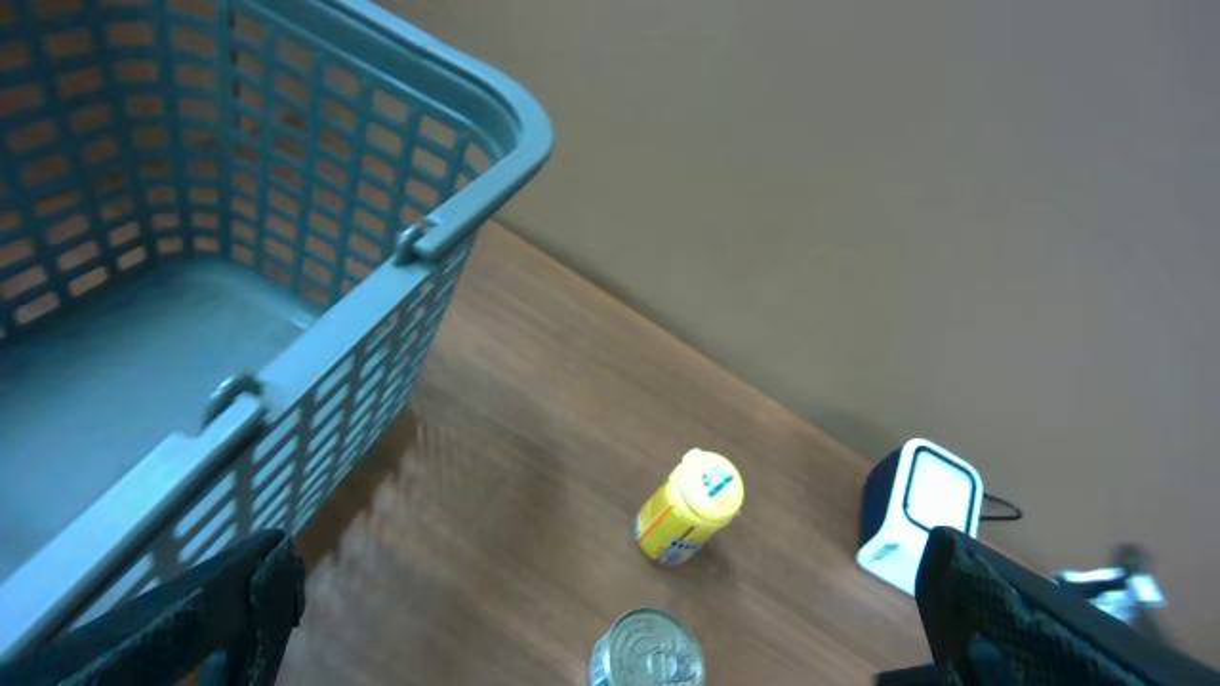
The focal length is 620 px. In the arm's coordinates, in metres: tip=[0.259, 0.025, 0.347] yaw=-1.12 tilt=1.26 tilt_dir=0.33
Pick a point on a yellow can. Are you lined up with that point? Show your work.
Yellow can: at (692, 505)
Going straight down, the gripper lands: below the picture
Offset right in the picture ≈ 0.169 m
Offset up in the picture ≈ 0.191 m
Picture right, in the arm's axes = (cos(yaw), sin(yaw)) = (cos(-1.12), sin(-1.12)) = (0.436, -0.900)
Picture up, in the arm's axes = (-sin(yaw), cos(yaw)) = (0.900, 0.436)
Move = offset right × picture right + offset up × picture up = 0.169 × (0.436, -0.900) + 0.191 × (0.900, 0.436) = (0.246, -0.069) m
New position = tip + move = (0.259, 0.025) + (0.246, -0.069) = (0.505, -0.044) m
Distance to move = √(0.246² + (-0.069)²) = 0.255 m
Lined up (within 0.02 m)? 0.255 ≥ 0.02, so no
